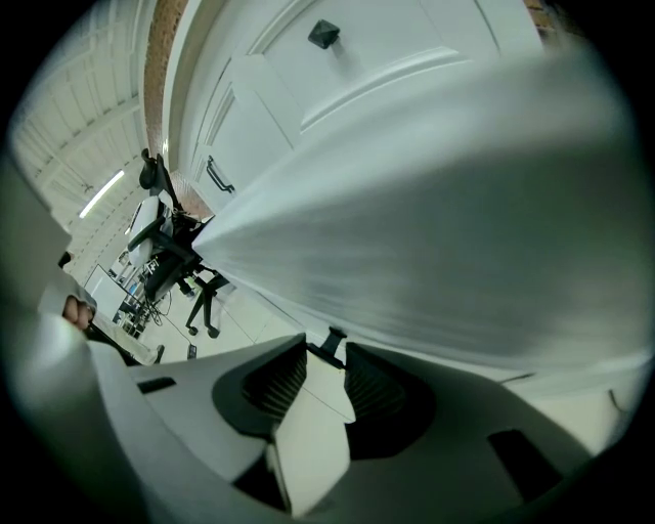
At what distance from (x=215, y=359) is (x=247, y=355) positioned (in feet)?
0.05

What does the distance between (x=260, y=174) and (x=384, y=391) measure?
39.3 centimetres

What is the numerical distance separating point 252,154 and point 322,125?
0.18 metres

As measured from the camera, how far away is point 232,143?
0.26 m

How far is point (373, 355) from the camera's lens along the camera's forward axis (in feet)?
0.25

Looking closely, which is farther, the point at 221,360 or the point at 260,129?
the point at 260,129

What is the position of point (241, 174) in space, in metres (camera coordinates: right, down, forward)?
(-0.219, -0.216, 0.332)

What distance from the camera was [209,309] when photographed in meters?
0.82

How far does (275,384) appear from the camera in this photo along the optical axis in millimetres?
65

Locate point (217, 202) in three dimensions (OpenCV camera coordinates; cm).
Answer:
(-43.9, -23.0, 51.8)

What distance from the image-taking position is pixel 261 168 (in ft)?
0.94

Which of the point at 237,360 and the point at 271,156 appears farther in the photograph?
the point at 271,156

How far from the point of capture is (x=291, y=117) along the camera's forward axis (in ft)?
0.58

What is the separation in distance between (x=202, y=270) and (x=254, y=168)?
977 mm

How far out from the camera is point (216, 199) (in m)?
0.51

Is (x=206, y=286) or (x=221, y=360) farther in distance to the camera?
(x=206, y=286)

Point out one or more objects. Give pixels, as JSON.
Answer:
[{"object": "small black knob", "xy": [330, 343]}]

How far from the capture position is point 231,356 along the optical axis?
6.0cm
